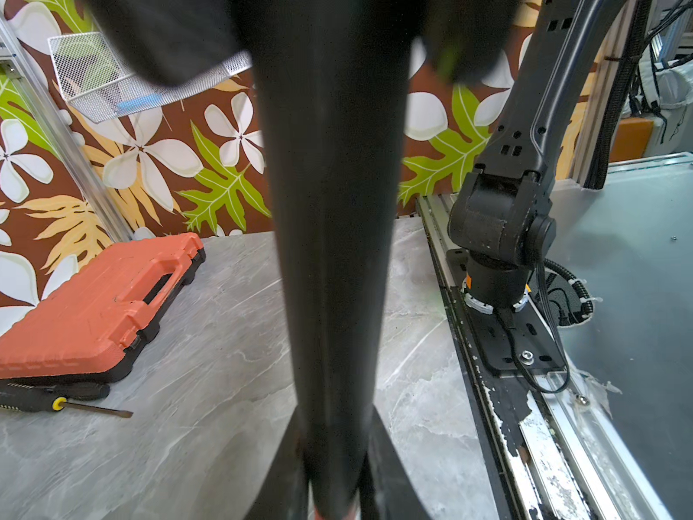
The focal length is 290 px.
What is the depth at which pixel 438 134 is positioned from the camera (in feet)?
1.838

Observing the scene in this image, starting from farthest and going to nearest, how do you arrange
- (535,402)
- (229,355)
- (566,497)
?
(229,355), (535,402), (566,497)

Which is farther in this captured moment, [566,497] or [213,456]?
[213,456]

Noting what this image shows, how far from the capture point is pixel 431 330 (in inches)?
14.09

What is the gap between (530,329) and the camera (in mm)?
328

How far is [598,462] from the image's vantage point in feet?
0.768

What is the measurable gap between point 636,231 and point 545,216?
0.301m

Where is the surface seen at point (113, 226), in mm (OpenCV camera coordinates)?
(-576, -78, 693)

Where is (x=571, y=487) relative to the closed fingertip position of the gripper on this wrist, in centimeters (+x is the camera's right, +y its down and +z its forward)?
(17.0, 10.8, 12.9)

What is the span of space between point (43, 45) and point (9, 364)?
551 millimetres

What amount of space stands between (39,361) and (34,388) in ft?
0.110

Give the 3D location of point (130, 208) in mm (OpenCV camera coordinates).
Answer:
(-538, -119, 697)

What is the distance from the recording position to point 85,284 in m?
0.443

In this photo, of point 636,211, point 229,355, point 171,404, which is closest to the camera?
point 171,404

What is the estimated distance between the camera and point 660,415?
25.7cm

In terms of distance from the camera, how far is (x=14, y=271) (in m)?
0.506

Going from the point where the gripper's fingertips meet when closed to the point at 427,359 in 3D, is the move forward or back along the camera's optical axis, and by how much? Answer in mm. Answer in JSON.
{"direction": "forward", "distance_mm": 232}

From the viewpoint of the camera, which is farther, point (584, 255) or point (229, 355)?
point (584, 255)

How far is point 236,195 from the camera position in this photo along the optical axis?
0.658 metres

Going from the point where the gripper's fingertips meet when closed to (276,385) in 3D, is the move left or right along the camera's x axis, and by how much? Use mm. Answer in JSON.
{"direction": "left", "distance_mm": 75}

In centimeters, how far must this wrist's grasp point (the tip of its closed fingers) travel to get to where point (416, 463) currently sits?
20.1

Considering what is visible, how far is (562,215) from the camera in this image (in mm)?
514

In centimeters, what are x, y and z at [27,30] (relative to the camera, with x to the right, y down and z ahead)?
(-58.8, -39.6, 50.5)

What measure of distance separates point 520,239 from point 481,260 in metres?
0.060

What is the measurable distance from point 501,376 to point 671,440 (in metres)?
0.119

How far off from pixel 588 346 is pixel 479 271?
0.126 m

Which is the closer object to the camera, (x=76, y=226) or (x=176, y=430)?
(x=176, y=430)
